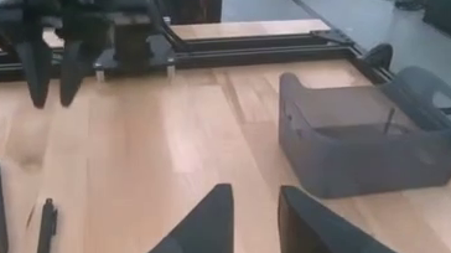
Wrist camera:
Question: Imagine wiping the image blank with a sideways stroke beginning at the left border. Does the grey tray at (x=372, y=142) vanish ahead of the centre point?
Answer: No.

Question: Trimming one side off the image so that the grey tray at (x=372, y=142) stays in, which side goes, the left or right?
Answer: Left.

